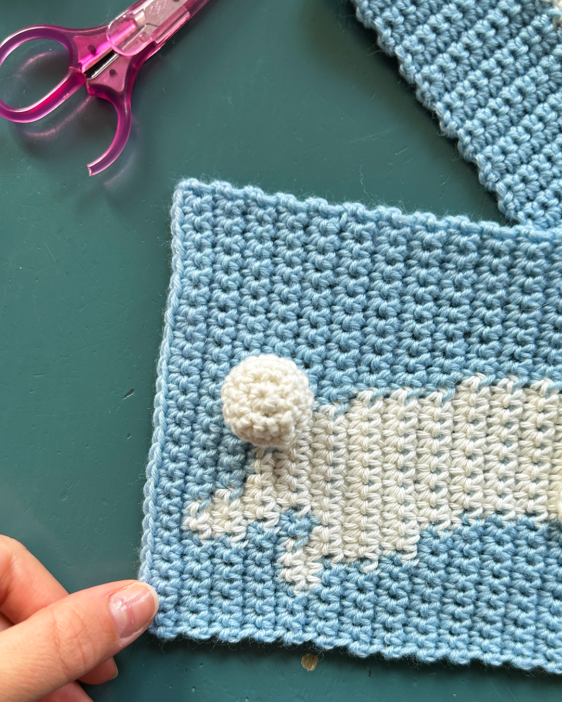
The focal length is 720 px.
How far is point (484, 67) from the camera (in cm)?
21.3
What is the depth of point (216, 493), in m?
0.205
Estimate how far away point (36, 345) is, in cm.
22.1
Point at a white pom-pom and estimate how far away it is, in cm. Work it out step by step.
Position in the image: (267, 401)
Edge pixels: (242, 361), (293, 443)
Apparent size = √((293 - 242)² + (443 - 361)²) = 97 px
Physical size ≈ 2.5 cm
Depth = focal length × physical size / apparent size = 720 × 2.5 / 97 = 18.6 cm
